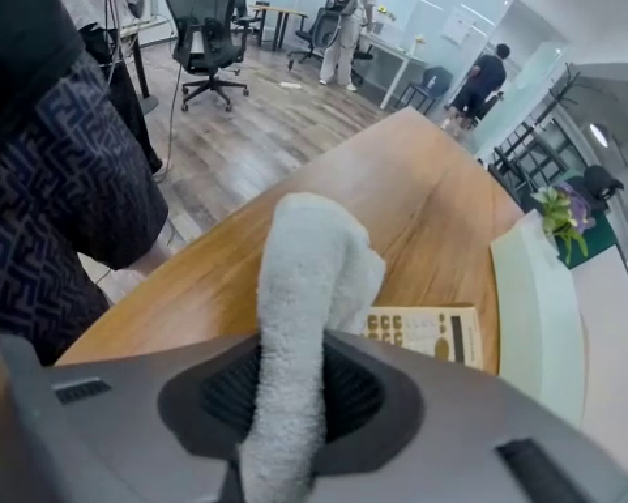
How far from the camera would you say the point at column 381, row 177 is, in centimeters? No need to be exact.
Depth: 23 centimeters.
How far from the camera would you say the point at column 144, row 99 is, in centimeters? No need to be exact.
Depth: 111 centimeters.
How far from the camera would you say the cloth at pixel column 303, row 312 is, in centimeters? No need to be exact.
Depth: 9 centimeters.
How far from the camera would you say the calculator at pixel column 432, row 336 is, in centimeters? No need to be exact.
Depth: 15 centimeters.
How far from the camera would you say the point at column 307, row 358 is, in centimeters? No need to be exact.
Depth: 9 centimeters.
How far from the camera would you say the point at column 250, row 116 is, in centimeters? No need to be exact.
Depth: 132 centimeters.
